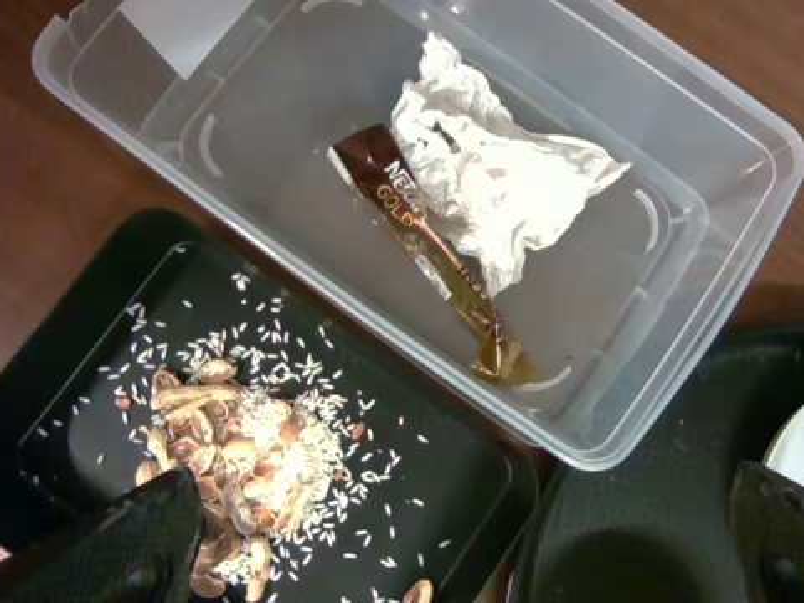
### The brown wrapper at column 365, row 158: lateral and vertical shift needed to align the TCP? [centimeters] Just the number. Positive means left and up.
[+5.9, +1.0]

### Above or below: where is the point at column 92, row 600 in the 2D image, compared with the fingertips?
below

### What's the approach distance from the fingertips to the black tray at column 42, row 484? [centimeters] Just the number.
15.8

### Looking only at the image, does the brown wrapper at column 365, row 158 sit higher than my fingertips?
yes

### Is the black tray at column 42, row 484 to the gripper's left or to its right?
left

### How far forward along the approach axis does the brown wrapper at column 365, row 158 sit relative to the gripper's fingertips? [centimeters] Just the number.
24.2

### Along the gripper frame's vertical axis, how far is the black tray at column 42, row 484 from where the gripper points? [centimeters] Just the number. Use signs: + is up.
-15.5

